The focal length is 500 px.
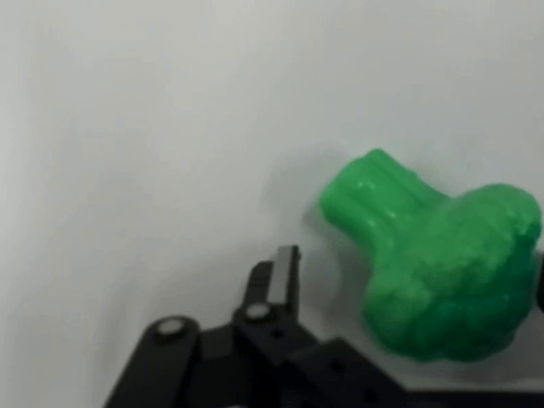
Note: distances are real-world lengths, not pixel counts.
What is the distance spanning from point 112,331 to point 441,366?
112 millimetres

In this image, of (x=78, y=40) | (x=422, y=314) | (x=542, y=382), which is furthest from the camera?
(x=78, y=40)

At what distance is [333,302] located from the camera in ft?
0.548

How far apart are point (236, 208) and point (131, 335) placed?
0.188 ft

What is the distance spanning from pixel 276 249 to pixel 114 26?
0.091 metres

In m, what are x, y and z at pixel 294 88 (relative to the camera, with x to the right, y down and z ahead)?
(0.007, -0.038, 0.166)

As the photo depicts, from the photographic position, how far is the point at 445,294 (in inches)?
4.49

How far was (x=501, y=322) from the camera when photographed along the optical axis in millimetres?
116

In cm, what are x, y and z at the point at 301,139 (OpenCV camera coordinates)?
(1.0, -2.1, 16.6)

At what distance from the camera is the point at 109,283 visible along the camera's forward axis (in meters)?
0.179

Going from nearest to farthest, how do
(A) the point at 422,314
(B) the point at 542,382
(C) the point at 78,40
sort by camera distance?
(A) the point at 422,314 → (B) the point at 542,382 → (C) the point at 78,40

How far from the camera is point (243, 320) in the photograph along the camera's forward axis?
0.116 m

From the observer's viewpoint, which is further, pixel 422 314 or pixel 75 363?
pixel 75 363

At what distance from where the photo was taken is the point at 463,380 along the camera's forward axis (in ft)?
0.523

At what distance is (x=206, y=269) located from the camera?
17.4cm

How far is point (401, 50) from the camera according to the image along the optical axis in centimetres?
15.9

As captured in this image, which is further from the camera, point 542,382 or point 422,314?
point 542,382

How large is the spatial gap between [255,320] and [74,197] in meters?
0.094

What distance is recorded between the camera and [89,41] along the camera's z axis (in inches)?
6.89

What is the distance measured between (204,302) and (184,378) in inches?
3.01

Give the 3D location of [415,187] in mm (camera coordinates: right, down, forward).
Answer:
(39, -4, 133)

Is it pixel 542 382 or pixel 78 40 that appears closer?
pixel 542 382

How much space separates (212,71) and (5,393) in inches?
5.29
